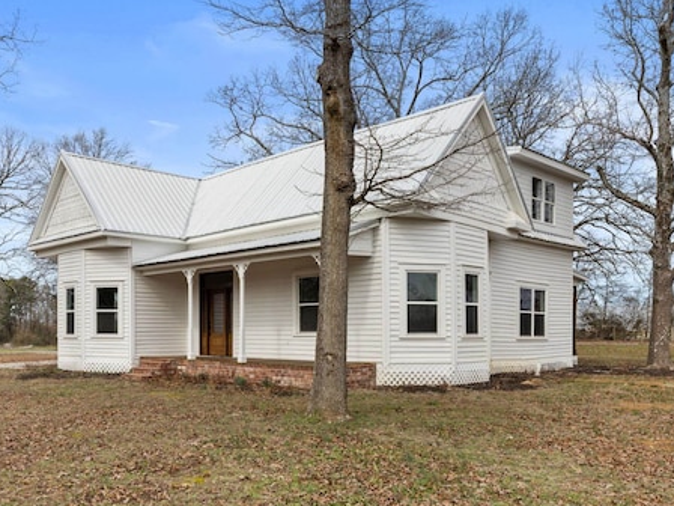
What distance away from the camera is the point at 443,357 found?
46.1 feet

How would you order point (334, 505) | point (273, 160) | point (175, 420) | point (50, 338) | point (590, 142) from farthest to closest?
point (50, 338) → point (590, 142) → point (273, 160) → point (175, 420) → point (334, 505)

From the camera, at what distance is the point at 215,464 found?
6.84 meters

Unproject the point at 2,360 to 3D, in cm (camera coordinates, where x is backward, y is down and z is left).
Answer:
(-2418, 425, 1323)

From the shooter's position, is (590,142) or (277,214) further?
(590,142)

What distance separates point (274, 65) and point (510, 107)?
37.8ft

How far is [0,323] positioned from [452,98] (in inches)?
1313

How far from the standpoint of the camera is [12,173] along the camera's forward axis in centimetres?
3205

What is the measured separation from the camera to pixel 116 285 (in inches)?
685

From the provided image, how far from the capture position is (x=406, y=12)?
422 inches

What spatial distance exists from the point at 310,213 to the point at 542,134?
17.8 metres

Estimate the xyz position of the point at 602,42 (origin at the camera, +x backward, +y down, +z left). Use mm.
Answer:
(-20443, -6485, -8169)

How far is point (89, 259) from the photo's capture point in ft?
58.1

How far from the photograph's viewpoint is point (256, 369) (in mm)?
14120

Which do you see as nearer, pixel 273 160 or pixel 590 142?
pixel 273 160

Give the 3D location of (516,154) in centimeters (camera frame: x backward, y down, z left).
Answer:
(-1705, -257, -467)

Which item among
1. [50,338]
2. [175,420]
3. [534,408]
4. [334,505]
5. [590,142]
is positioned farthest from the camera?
[50,338]

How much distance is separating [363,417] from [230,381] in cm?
578

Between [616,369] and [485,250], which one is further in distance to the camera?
[616,369]

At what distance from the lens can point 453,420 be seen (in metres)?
9.72

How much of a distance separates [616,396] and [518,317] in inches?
176

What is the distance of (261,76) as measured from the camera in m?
31.4

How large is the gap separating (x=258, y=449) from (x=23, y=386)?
9628mm
